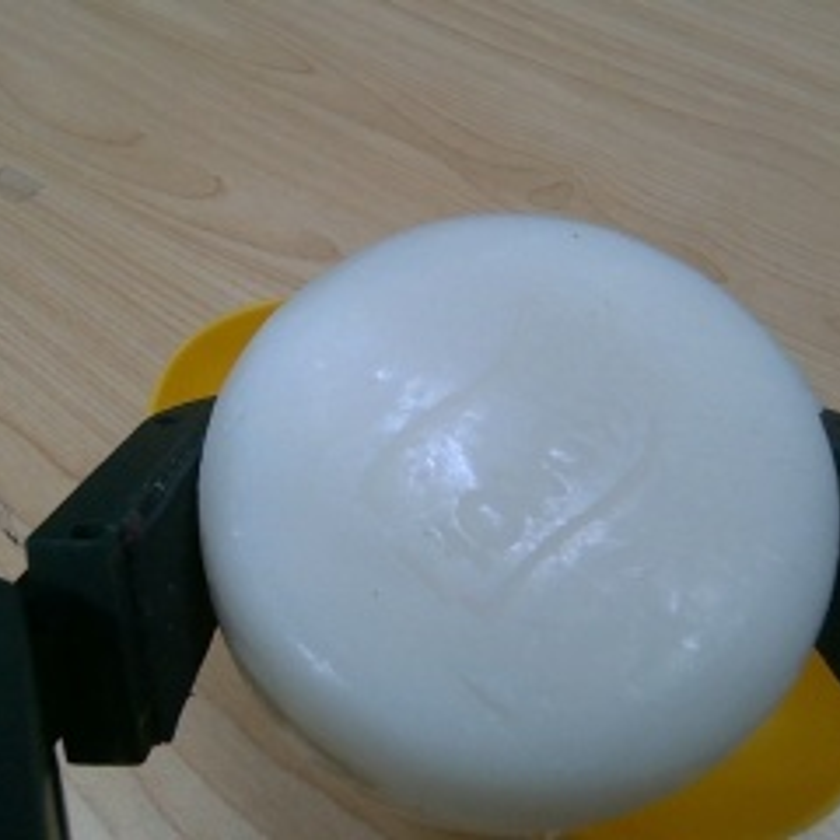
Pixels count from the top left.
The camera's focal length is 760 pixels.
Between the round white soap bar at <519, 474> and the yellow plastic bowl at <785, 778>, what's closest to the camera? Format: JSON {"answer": "round white soap bar"}
